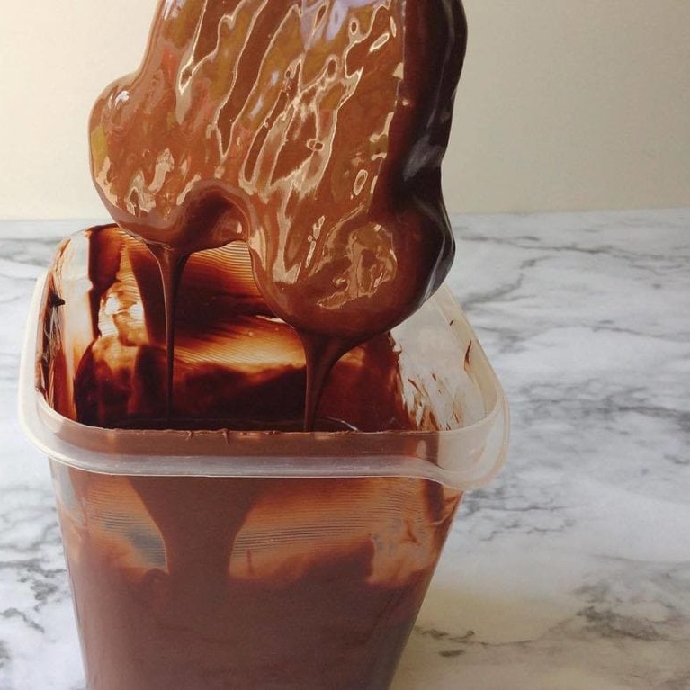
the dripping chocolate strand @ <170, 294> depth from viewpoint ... 0.446m
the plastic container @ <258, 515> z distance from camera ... 0.396m
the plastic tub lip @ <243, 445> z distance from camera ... 0.385m
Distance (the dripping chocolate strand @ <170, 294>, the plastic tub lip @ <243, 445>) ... 0.074m
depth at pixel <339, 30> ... 0.391m
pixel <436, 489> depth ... 0.404m
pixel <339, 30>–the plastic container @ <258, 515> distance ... 0.119m
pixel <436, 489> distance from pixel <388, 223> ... 0.068m
